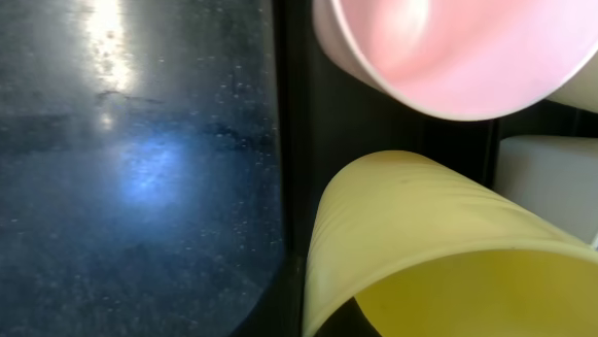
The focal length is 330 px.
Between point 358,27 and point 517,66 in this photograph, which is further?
point 358,27

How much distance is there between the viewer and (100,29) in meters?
0.140

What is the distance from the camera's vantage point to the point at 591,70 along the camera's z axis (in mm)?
119

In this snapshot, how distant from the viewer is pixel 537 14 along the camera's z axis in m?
0.105

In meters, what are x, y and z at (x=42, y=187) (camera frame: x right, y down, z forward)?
(-0.119, 0.009, 0.150)

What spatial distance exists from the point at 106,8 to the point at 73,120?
1.99 inches

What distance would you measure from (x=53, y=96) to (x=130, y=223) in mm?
66

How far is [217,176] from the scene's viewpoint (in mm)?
165

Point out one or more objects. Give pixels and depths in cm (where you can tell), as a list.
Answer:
- white cup [554,173]: 13.8 cm
- pink cup [471,39]: 12.6 cm
- tilted yellow cup [451,257]

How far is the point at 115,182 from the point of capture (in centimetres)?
15.6

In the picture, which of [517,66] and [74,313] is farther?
[74,313]

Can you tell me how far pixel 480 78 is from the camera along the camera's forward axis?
4.35 inches

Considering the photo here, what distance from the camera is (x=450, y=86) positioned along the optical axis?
0.112 m

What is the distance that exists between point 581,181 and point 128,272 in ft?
0.671

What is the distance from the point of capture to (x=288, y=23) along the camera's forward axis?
6.07 inches

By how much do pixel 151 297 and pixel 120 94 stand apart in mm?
105

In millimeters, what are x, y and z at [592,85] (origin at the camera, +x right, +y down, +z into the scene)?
(104, -30, 121)
